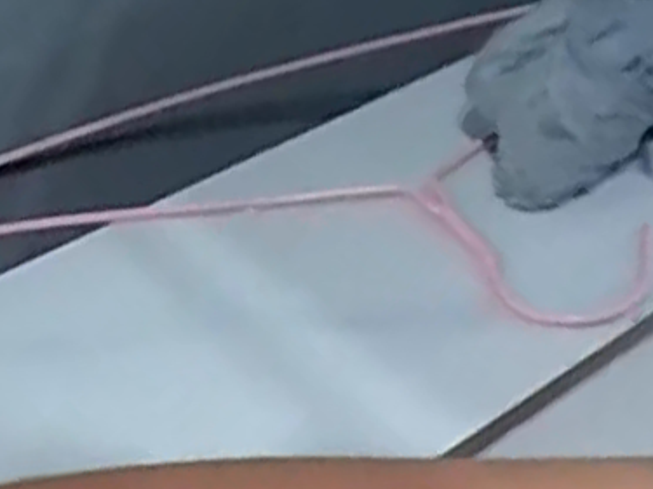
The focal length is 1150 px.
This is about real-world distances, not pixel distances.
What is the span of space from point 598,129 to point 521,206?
4.1 centimetres

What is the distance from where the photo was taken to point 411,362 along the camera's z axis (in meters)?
0.419

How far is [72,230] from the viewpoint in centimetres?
45.8

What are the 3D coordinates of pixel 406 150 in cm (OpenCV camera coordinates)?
(3.5, -4.1, 49.7)

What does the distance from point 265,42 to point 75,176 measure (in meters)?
0.173

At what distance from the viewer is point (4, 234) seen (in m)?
0.475

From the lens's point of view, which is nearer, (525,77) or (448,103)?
(525,77)

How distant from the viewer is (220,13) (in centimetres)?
60.9

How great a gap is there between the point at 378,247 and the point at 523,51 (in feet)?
0.312

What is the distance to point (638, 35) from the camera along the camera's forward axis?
0.440m

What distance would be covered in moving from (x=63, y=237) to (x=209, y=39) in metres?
0.197

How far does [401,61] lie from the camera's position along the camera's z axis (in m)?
0.582

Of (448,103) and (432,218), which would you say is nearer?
(432,218)

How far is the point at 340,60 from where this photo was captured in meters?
0.565

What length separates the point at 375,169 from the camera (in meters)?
0.491

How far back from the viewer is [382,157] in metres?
0.495

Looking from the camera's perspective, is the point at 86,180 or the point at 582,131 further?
the point at 86,180

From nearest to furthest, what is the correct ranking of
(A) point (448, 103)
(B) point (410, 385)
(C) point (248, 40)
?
(B) point (410, 385), (A) point (448, 103), (C) point (248, 40)

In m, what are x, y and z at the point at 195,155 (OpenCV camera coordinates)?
(-0.065, -0.044, 0.567)

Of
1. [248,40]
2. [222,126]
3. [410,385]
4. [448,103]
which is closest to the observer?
[410,385]

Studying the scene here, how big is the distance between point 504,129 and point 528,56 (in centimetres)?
3.0

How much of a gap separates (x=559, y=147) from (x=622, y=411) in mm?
100

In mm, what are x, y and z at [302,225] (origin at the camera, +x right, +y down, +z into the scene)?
(-10, -8, 457)
